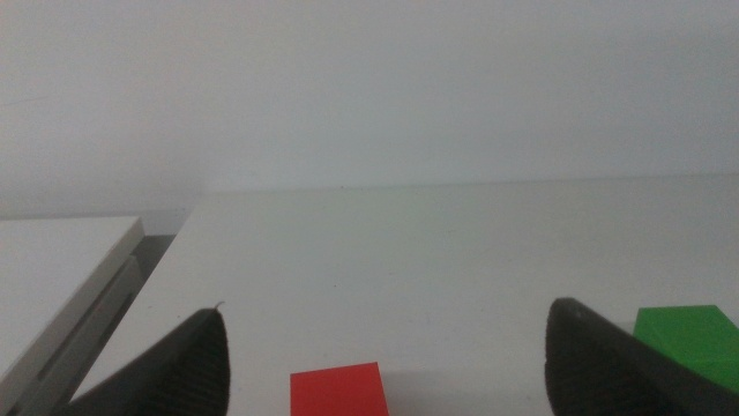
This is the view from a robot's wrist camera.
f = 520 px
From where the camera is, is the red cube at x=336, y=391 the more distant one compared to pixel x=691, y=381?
Yep
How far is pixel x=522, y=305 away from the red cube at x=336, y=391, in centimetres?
20.0 centimetres
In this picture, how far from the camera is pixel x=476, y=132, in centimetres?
62.5 centimetres
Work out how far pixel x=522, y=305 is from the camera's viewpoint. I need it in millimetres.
421 millimetres
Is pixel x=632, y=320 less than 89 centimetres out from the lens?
Yep
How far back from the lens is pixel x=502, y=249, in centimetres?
49.9 centimetres
